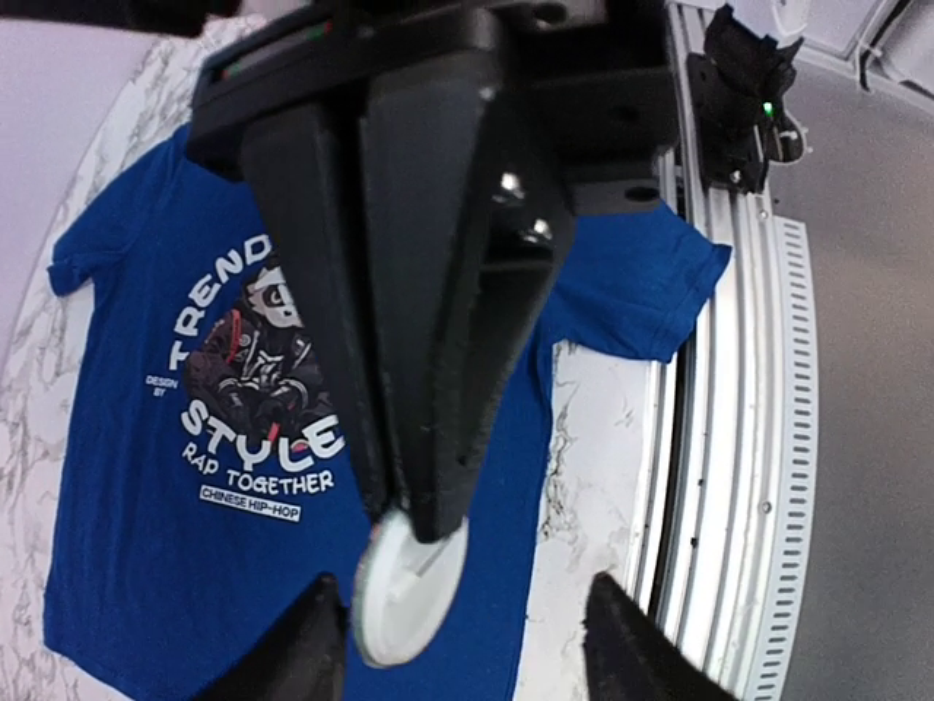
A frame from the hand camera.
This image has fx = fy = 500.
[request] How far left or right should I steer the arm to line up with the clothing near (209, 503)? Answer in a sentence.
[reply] With respect to the gripper tips, the lateral displacement of the clothing near (209, 503) is 0.214 m left.
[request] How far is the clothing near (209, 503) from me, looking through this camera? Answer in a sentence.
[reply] The estimated depth of the clothing near (209, 503) from the camera is 0.366 m.
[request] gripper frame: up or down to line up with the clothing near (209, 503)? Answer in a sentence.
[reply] In the gripper's own frame, pointing straight at the clothing near (209, 503) requires the gripper to move down.
